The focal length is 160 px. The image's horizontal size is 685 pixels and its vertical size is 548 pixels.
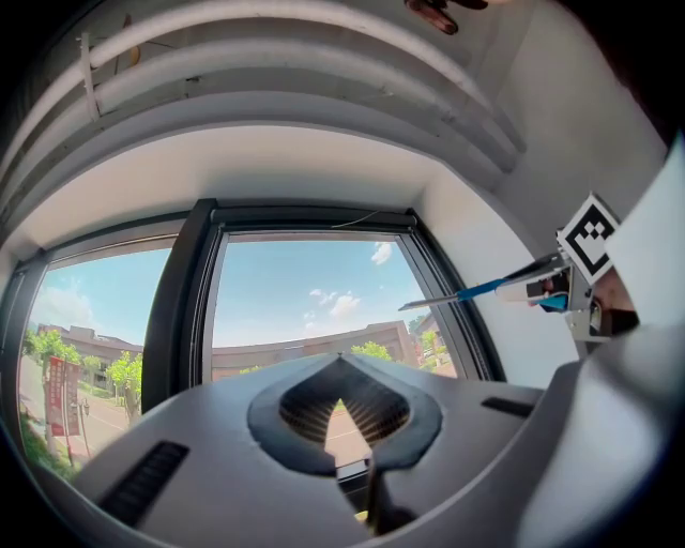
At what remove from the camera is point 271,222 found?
0.506 meters

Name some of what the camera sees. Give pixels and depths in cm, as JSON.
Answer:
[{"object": "squeegee", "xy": [470, 292], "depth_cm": 21.8}]

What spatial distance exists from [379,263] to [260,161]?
57.4cm

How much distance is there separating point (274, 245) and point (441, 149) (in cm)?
97.2

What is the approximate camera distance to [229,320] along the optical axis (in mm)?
387

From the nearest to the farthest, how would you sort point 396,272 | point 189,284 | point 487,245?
point 189,284, point 487,245, point 396,272

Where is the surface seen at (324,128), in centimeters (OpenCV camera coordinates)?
(-3.9, -44.3, 39.7)

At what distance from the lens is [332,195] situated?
0.609m

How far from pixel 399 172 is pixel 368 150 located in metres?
0.173

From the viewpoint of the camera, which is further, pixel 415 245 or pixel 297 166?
pixel 415 245

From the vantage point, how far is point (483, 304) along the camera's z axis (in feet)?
1.456

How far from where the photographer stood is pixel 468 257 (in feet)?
1.630

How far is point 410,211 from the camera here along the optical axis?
740 mm

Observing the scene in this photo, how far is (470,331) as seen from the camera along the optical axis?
44.4 cm

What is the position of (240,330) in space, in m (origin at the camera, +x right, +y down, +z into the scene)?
(-0.264, 0.157, 0.385)

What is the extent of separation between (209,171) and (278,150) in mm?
247

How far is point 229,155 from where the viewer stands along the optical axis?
0.381m

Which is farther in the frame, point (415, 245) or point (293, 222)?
point (415, 245)
